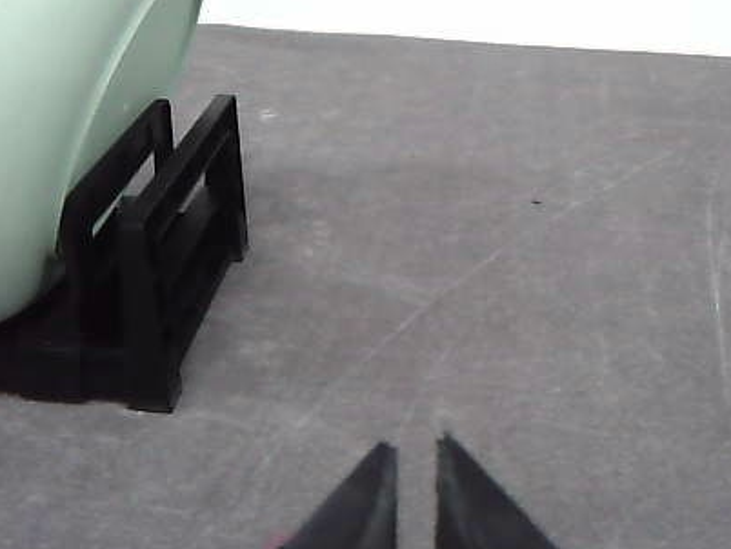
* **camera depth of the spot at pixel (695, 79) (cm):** 62.8
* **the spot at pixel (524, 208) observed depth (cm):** 44.4
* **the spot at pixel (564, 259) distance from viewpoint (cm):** 40.0
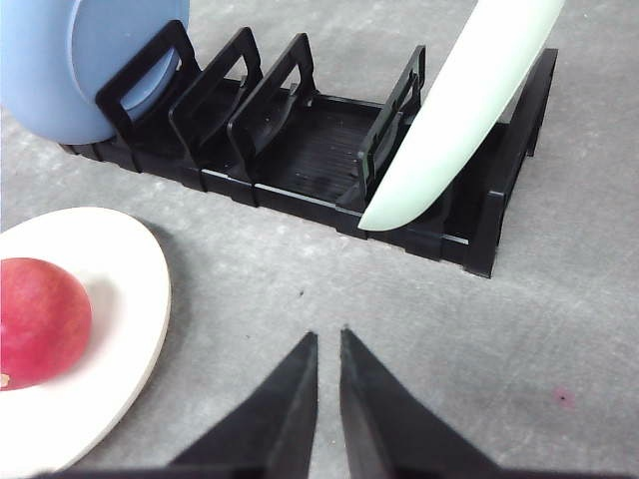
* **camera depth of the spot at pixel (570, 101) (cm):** 34.5
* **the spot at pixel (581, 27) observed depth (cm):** 39.1
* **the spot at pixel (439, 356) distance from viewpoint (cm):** 25.6
